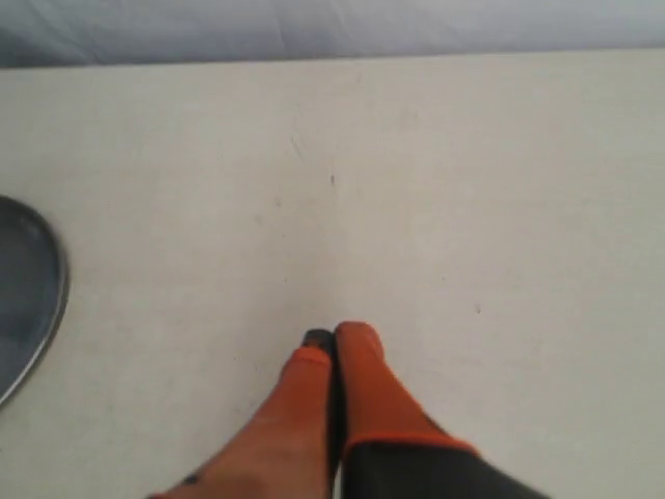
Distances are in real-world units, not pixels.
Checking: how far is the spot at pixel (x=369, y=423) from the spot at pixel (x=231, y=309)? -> Somewhere around 37.5 centimetres.
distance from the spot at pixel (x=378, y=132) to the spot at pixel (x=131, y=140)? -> About 26.5 centimetres, straight-line.
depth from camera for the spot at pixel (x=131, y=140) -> Roughly 55.4 centimetres.
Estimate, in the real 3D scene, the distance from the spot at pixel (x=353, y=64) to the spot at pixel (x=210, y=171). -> Around 21.0 centimetres.
